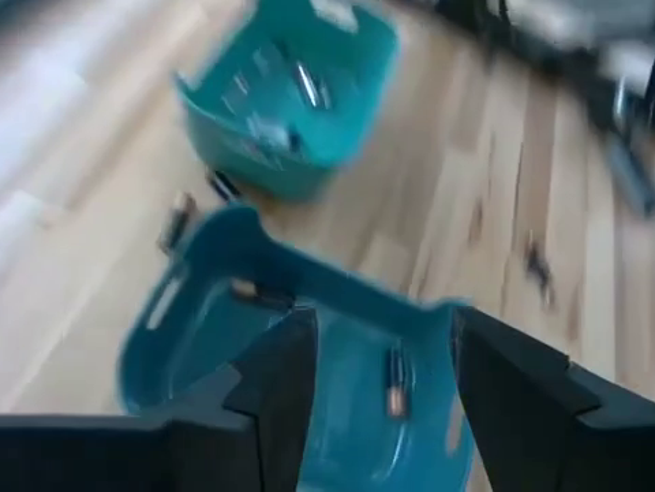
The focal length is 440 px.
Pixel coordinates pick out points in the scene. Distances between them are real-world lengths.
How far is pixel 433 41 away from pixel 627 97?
258mm

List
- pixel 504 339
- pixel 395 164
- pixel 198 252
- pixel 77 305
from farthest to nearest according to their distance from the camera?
pixel 395 164 → pixel 77 305 → pixel 198 252 → pixel 504 339

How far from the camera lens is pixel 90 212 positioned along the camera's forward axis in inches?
13.60

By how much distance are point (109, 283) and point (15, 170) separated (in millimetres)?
116

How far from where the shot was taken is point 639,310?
0.460 meters

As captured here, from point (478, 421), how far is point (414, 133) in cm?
43.0

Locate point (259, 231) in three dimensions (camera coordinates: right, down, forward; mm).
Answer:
(-46, -10, 311)

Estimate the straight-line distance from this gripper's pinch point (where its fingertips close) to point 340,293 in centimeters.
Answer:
23.6

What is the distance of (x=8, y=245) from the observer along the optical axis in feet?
1.048

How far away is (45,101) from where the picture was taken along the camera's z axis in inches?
14.78

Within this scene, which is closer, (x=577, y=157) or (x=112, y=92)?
(x=112, y=92)

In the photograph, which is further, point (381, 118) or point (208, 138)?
point (381, 118)

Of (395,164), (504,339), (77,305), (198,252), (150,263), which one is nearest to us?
(504,339)

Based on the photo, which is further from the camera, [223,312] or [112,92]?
[112,92]

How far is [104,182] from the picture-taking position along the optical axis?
1.178ft

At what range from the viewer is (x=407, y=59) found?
0.534m

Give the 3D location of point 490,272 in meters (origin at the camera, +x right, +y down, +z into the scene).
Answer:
(0.161, 0.026, 0.427)

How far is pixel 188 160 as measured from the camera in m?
0.389

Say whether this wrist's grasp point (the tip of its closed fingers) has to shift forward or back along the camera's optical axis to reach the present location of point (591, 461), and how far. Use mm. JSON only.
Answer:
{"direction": "back", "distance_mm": 55}

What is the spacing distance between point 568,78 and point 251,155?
0.496m

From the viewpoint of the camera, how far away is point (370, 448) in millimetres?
320

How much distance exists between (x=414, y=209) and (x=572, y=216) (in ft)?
0.675

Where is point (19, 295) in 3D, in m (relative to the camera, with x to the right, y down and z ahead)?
(-0.208, 0.034, 0.307)

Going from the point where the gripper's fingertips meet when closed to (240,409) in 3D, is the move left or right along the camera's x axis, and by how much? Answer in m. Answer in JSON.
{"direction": "left", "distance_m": 0.027}

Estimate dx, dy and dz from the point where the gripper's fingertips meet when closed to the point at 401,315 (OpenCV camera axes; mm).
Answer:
(43, 34, 237)

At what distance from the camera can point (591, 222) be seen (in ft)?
1.641

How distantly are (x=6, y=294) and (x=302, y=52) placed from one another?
1.124 ft
